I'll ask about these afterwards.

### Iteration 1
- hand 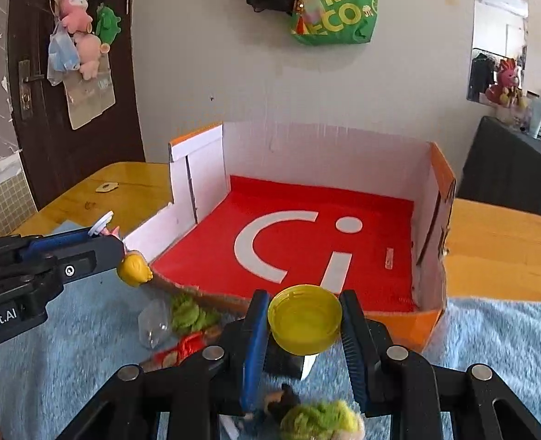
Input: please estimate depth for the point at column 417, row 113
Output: roughly 1090 millimetres
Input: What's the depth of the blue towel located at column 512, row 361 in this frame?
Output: roughly 149 millimetres
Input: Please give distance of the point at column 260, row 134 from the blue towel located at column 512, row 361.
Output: roughly 381 millimetres

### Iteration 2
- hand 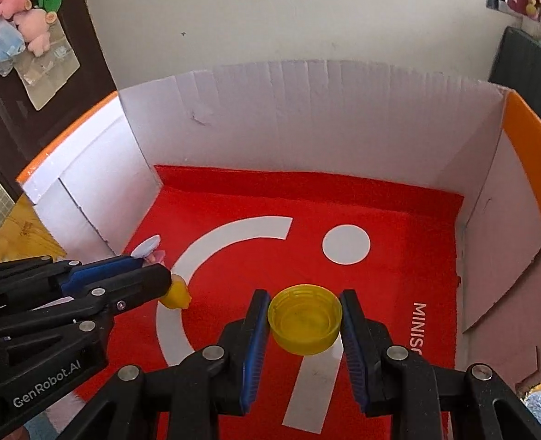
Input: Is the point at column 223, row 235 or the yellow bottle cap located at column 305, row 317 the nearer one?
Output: the yellow bottle cap located at column 305, row 317
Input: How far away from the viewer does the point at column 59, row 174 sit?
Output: roughly 161 millimetres
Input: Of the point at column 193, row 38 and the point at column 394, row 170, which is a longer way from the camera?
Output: the point at column 193, row 38
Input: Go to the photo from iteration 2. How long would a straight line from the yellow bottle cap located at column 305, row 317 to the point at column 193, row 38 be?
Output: roughly 1297 millimetres
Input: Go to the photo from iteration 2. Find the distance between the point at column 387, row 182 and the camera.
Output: roughly 178 millimetres

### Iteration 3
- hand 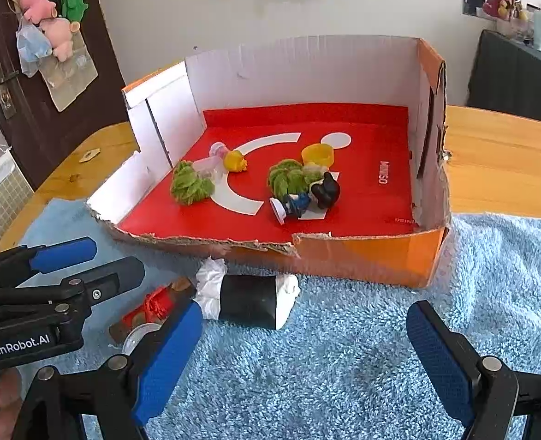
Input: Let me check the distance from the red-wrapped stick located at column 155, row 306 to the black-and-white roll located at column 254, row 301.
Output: roughly 71 millimetres
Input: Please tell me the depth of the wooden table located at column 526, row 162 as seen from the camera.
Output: roughly 217 millimetres
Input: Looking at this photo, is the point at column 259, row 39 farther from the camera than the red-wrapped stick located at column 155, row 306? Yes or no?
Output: yes
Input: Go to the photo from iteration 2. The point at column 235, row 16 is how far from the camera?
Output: roughly 928 millimetres
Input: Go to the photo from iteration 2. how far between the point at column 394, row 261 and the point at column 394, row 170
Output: roughly 59 millimetres
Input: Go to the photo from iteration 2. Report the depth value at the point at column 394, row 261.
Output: roughly 169 millimetres
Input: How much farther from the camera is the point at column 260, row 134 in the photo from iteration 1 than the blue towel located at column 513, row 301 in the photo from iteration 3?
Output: 240 millimetres
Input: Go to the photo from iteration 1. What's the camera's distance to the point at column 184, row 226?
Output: roughly 341 millimetres
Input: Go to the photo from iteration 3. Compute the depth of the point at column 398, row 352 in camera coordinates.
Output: roughly 129 millimetres
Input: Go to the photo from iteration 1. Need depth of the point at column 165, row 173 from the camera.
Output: roughly 530 millimetres
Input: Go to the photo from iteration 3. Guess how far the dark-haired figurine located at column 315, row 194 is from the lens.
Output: roughly 204 millimetres
